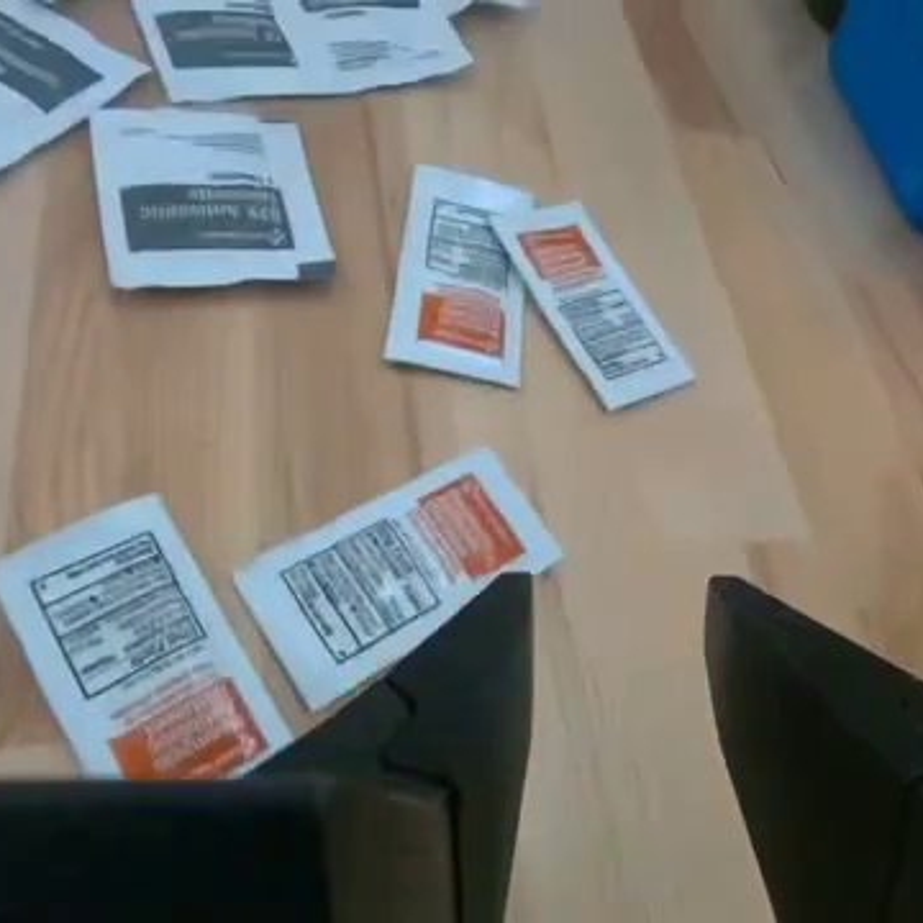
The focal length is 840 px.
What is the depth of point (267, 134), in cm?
21.7
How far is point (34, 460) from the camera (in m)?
0.159
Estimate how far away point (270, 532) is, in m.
0.166
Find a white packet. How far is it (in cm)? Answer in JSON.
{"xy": [362, 585], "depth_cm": 16.7}
